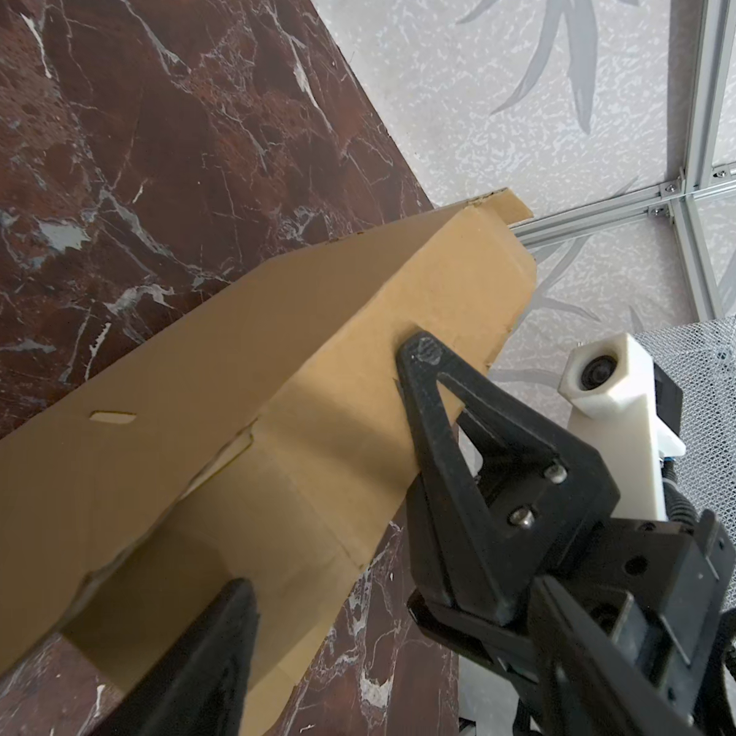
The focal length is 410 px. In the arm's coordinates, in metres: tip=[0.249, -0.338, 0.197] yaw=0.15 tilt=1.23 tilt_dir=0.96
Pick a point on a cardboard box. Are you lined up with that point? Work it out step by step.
Cardboard box: at (225, 461)
Going straight down, the gripper lands at: (331, 591)
Error right in the picture ≈ -0.026 m
Error up in the picture ≈ 0.028 m
Picture right, in the arm's axes = (cos(yaw), sin(yaw)) = (cos(0.15), sin(0.15)) = (0.989, 0.149)
Picture up, in the arm's axes = (-sin(yaw), cos(yaw)) = (-0.149, 0.989)
Move = error right · picture right + error up · picture up = -0.026 · (0.989, 0.149) + 0.028 · (-0.149, 0.989) = (-0.030, 0.024) m
Goal = tip + move = (0.249, -0.338) + (-0.030, 0.024) = (0.219, -0.314) m
Length of the move = √((-0.030)² + 0.024²) = 0.038 m
Lined up (within 0.02 m)? 0.038 ≥ 0.02, so no
